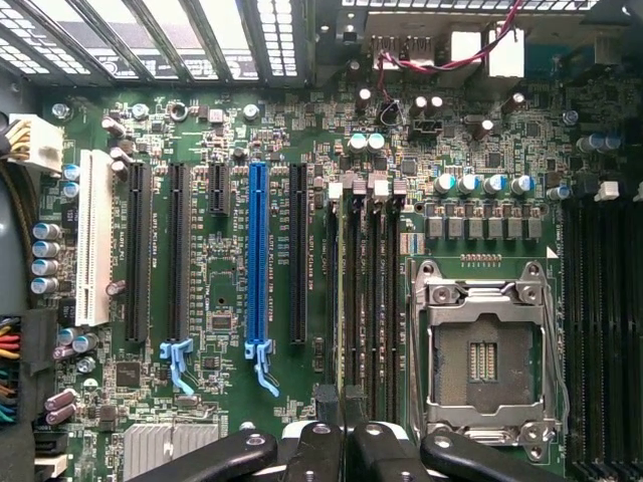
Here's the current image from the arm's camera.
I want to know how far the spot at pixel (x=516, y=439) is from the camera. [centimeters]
20.1 centimetres.
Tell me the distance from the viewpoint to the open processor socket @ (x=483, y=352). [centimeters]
20.5 centimetres.
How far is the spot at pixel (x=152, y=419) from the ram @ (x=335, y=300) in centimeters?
11.3 centimetres.
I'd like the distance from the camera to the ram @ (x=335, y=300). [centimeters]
20.4 centimetres.
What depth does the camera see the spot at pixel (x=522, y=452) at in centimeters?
20.5 centimetres.
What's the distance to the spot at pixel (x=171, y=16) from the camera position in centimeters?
15.1 centimetres.
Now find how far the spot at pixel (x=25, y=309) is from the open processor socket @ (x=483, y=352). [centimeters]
24.0 centimetres.
